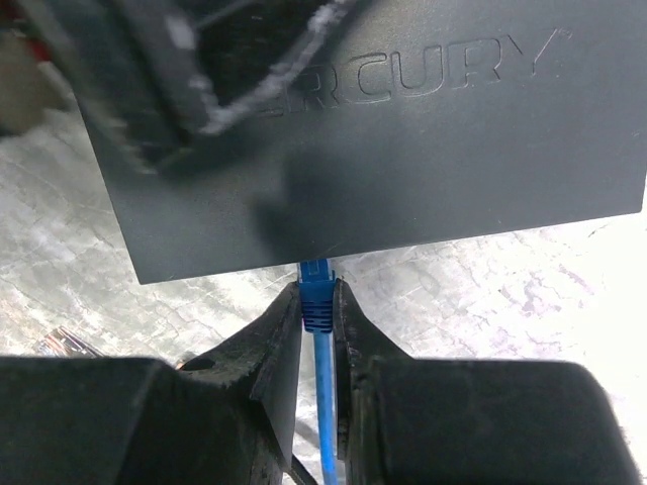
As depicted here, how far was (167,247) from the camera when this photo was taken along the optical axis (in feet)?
0.408

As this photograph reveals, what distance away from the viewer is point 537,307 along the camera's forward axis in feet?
0.525

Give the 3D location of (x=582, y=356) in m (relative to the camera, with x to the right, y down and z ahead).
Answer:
(0.108, 0.050, 0.169)

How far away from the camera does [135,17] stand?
36 mm

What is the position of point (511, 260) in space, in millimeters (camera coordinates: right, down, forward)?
(69, 8, 153)

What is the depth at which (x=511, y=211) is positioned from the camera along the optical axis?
0.120m

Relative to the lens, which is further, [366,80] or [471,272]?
[471,272]

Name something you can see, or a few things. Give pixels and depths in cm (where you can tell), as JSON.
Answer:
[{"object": "blue cable", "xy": [326, 404]}, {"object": "blue plug", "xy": [315, 301], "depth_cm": 14.0}]

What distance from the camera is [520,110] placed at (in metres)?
0.108

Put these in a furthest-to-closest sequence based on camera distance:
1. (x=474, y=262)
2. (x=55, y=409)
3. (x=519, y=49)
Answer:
1. (x=474, y=262)
2. (x=519, y=49)
3. (x=55, y=409)

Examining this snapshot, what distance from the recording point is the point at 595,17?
10.1 cm

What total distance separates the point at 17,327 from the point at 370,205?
0.153 meters

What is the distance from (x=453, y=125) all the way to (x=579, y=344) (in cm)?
11.9

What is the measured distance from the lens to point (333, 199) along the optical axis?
11.6 cm

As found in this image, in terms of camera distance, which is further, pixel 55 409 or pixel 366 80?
pixel 366 80

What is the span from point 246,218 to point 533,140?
0.279ft

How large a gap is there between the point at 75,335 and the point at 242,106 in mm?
156

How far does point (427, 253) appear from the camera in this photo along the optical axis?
0.151 m
